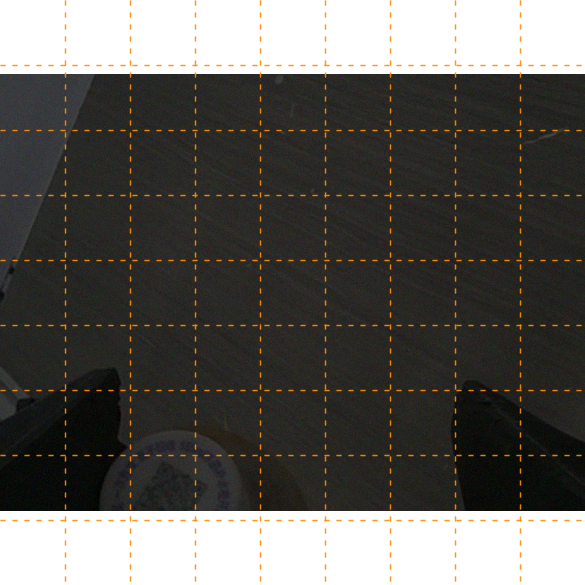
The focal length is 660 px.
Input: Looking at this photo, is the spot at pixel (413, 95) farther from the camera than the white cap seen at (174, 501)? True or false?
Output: true
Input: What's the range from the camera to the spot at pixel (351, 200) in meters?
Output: approx. 0.45 m
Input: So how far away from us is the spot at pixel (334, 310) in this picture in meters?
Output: approx. 0.44 m
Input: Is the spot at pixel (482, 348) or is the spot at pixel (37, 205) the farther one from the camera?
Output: the spot at pixel (37, 205)
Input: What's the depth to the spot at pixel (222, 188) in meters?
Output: approx. 0.51 m
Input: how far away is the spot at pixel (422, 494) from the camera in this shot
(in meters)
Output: approx. 0.39 m
